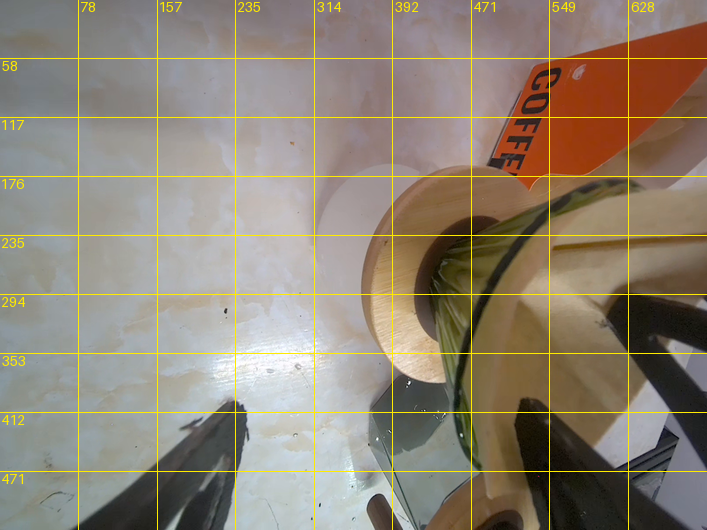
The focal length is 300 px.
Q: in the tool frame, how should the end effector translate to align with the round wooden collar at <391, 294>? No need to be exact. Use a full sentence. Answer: For a straight-on approach to the round wooden collar at <391, 294>, shift the end effector 1cm to the right and 2cm up.
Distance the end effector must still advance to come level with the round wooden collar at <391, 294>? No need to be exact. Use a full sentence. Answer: The remaining forward travel before the fingers are even with the round wooden collar at <391, 294> is 4cm.
